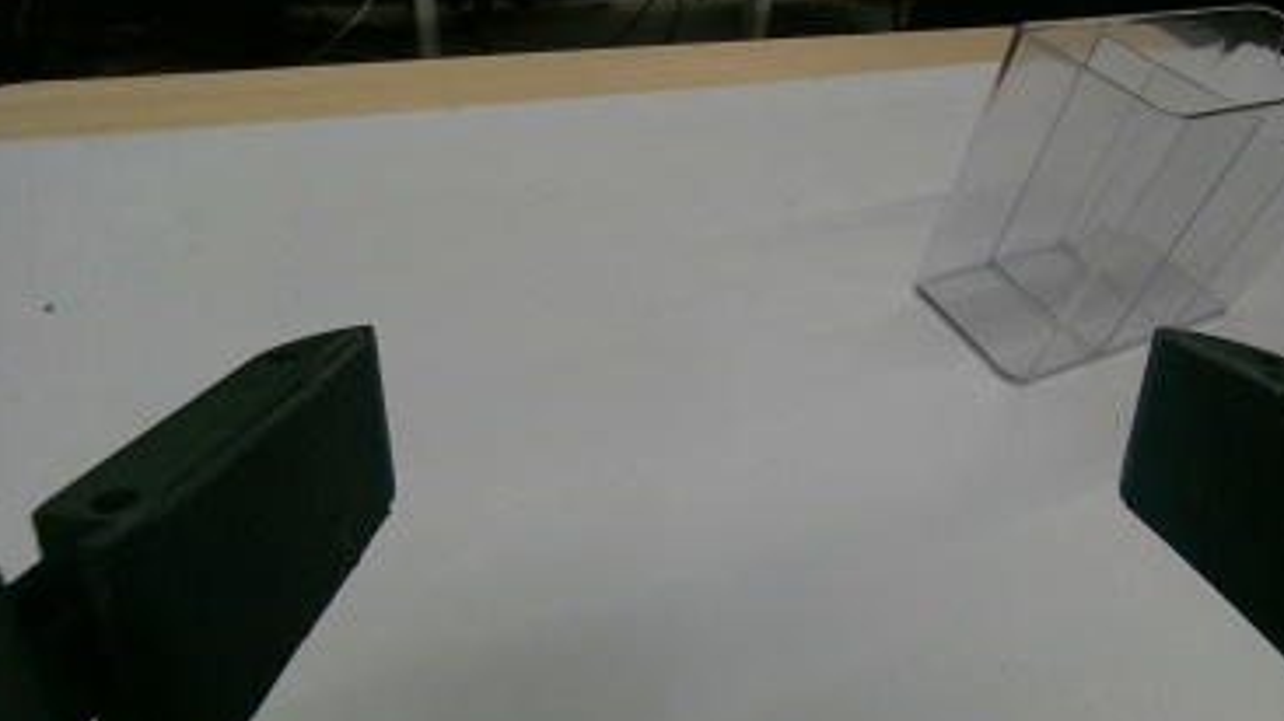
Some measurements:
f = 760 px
<question>What's the distance to the holder at (1135, 190) from the camera position? Reply in plain English.</question>
<answer>From where the picture was taken, the holder at (1135, 190) is about 21.4 cm away.</answer>
<question>Not the length, the width: how wide is the holder at (1135, 190)? Reply in plain English.</question>
<answer>Edge to edge, the holder at (1135, 190) spans 15.6 cm.</answer>
